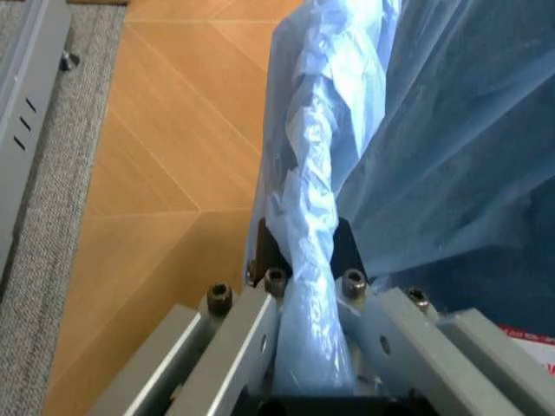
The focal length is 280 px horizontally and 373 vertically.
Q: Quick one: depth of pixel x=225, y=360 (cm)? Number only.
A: 6.6
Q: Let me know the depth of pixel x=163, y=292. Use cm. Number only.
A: 44.0
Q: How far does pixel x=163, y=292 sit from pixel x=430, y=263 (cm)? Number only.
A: 37.5
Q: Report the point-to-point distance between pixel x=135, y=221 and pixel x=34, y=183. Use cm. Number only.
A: 19.1
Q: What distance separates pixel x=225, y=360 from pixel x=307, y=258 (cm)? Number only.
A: 3.4
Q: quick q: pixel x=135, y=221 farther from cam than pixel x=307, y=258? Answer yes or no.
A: yes
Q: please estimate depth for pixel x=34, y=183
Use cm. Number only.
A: 48.8
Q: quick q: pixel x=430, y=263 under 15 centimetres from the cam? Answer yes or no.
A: no
